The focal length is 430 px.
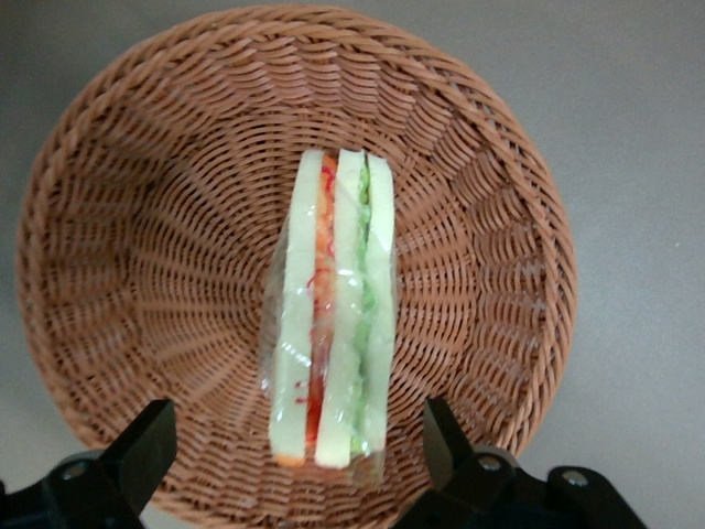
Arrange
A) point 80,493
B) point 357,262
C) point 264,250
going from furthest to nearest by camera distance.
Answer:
point 264,250 > point 357,262 > point 80,493

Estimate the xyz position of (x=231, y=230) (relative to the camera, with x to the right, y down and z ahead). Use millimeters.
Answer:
(-73, -23, 252)

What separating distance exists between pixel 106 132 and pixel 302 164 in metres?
0.100

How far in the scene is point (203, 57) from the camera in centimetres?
20.0

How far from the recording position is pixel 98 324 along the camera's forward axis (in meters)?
0.254

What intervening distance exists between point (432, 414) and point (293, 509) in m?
0.179

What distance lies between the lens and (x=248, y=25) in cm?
18.9

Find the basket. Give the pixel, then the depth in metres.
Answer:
(110, 222), 0.245 metres

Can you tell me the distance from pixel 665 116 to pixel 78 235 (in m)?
0.335

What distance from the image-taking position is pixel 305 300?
179 millimetres

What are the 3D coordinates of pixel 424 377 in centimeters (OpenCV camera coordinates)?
(4.4, 6.8, 27.0)

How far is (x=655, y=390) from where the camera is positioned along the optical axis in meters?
0.271

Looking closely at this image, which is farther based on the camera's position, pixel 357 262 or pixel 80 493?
pixel 357 262

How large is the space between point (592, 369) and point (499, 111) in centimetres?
17.9

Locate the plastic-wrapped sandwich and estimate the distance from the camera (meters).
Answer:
(331, 319), 0.177 meters

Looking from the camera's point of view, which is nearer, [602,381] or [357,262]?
[357,262]

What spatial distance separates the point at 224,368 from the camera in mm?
278

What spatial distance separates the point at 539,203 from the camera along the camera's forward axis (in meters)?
0.197

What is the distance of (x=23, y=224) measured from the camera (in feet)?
0.708
